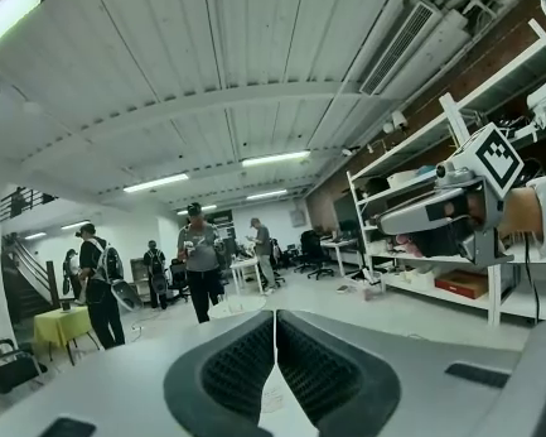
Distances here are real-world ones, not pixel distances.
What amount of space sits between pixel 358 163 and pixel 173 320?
517.8 cm

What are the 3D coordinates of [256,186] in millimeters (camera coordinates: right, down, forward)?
(-496, -975, 5762)

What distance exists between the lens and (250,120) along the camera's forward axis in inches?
112.60

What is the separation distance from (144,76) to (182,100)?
0.540 metres

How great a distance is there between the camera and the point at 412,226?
186mm

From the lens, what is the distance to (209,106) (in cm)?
205.9

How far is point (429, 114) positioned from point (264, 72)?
2.328 meters

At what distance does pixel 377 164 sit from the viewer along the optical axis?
2.662 meters

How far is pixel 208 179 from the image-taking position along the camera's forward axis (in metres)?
4.804

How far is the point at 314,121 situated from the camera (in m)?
3.230

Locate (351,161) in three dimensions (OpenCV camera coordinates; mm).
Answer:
(1935, -1422, 4471)

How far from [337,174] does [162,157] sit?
4.450 metres

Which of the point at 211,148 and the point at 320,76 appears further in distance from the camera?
the point at 211,148

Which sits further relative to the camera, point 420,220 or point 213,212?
point 213,212

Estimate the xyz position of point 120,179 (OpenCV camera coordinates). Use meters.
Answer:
(-3.320, -0.826, 3.527)

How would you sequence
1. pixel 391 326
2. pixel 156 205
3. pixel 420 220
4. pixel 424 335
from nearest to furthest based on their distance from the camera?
pixel 420 220, pixel 424 335, pixel 391 326, pixel 156 205

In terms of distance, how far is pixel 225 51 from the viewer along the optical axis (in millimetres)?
1543

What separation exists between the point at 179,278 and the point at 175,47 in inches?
208.54

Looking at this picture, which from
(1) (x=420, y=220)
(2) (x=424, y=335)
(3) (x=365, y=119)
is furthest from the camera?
(3) (x=365, y=119)

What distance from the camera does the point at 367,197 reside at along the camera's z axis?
10.197ft

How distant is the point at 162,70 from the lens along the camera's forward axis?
153.5cm

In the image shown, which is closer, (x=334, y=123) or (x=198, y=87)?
(x=198, y=87)

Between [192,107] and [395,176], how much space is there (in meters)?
2.750
